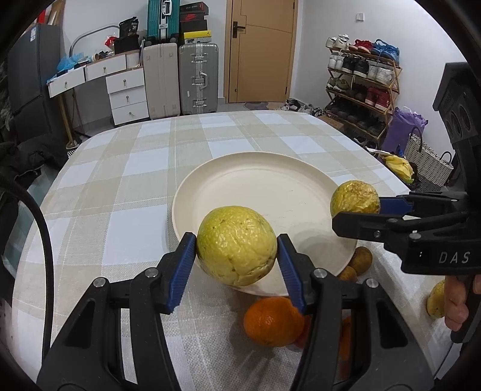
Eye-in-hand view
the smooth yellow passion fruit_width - 1.9 inches
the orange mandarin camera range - 4.1 inches
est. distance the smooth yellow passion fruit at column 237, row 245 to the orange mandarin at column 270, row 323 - 2.8 inches
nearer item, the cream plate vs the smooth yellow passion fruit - the smooth yellow passion fruit
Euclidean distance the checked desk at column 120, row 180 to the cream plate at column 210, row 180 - 6.6 inches
